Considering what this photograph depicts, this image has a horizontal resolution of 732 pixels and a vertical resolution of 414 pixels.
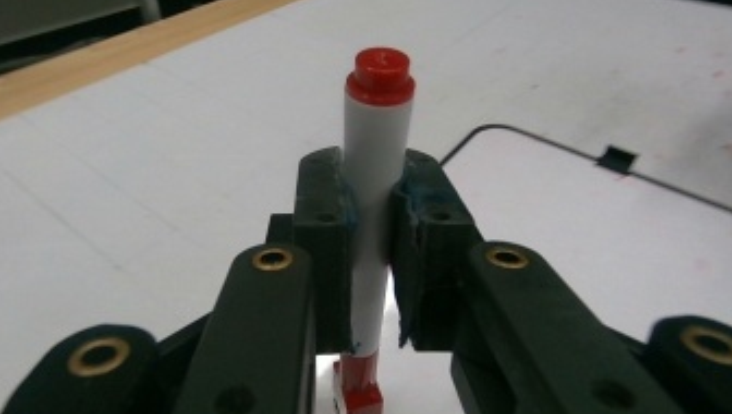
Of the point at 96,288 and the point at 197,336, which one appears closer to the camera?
the point at 197,336

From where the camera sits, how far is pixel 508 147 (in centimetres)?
26.6

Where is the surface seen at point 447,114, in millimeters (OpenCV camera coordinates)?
(50, -57, 297)

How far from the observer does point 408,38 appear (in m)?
0.378

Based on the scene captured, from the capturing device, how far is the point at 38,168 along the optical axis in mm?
236

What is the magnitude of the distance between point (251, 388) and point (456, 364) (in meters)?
0.048

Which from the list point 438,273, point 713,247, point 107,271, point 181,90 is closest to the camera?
point 438,273

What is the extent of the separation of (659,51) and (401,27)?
7.86 inches

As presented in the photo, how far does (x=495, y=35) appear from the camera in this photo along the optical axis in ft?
1.268

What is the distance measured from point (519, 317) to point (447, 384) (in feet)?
0.347

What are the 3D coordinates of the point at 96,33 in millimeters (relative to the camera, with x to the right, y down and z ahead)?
(-880, -567, 1508)

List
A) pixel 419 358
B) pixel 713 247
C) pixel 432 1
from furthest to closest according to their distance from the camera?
pixel 432 1 → pixel 713 247 → pixel 419 358

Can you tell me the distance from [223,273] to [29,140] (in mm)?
155

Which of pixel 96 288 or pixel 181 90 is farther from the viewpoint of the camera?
pixel 181 90

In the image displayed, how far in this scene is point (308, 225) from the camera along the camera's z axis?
0.081 m

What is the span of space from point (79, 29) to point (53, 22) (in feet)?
0.243

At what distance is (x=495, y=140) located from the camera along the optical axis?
27.0cm

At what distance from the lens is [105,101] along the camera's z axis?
28.7 centimetres

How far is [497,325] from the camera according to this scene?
6.7cm

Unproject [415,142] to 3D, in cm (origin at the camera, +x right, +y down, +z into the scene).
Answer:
(2.8, -3.6, 27.2)

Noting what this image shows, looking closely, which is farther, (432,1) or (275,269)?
(432,1)

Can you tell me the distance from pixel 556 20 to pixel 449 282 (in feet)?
1.314

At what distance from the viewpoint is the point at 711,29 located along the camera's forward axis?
0.415m
